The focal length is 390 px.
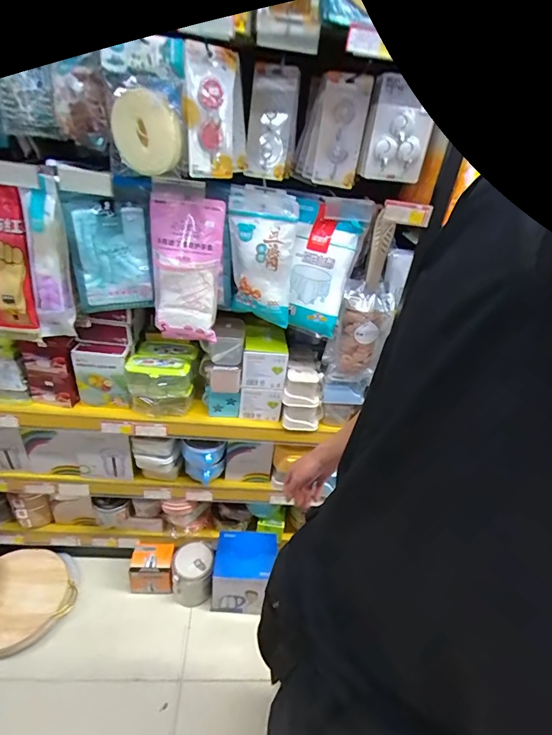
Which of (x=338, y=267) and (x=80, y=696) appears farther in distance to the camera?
(x=80, y=696)

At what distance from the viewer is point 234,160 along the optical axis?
82.8cm

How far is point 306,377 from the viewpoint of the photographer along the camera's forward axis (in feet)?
3.553

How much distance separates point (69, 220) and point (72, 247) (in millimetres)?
60

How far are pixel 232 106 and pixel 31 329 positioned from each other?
655 millimetres

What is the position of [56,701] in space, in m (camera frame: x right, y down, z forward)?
(-0.604, 0.919, 1.080)

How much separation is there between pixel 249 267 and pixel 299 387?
0.357 m

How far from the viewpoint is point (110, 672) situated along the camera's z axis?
117.0 cm

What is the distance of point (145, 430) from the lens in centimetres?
110.0

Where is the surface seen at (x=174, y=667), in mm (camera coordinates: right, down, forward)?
(-314, 930, 1216)

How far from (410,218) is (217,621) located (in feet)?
5.221

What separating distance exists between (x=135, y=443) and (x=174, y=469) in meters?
0.169

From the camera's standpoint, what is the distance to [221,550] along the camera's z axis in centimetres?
132.9

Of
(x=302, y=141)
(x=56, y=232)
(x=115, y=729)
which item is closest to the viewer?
(x=56, y=232)

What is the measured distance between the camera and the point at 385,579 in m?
0.347

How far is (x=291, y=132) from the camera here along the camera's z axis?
0.877 metres

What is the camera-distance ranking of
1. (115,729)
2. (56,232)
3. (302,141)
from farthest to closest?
(115,729) > (302,141) > (56,232)

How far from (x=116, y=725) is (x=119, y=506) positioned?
57.5cm

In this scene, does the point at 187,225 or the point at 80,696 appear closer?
the point at 187,225

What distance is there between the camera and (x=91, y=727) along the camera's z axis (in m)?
1.066

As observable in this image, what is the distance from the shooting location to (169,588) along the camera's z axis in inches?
52.35

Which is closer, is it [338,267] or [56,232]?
[56,232]

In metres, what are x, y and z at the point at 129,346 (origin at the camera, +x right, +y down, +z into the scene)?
(-0.396, -0.056, 1.061)
